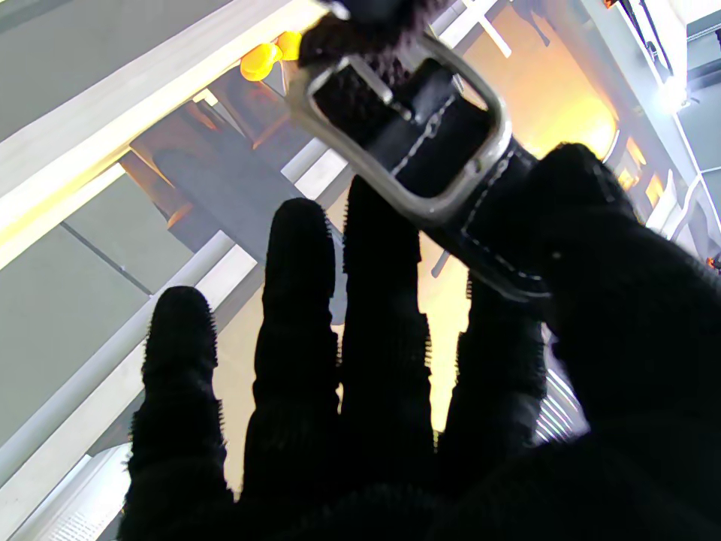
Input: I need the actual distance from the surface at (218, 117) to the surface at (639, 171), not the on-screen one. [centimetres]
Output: 87.8 cm.
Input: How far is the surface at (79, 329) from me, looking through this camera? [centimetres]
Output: 31.3 cm.
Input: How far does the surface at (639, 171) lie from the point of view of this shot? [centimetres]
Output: 87.2 cm.
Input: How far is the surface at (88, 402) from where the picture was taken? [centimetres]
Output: 30.9 cm.
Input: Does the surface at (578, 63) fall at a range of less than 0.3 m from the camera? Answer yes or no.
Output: No.
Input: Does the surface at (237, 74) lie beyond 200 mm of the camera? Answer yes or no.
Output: Yes.
